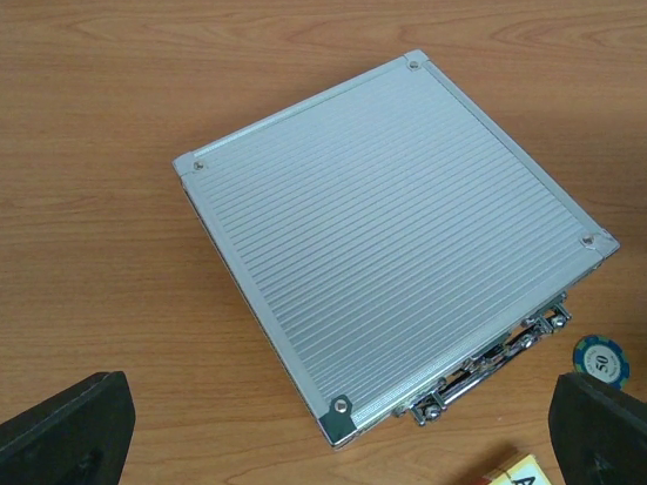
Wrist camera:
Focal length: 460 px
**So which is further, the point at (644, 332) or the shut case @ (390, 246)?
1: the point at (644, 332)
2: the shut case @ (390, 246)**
1

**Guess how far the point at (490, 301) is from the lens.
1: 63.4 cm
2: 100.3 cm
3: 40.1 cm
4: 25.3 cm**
4

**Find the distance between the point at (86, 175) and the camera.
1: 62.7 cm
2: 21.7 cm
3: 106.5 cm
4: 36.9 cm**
4

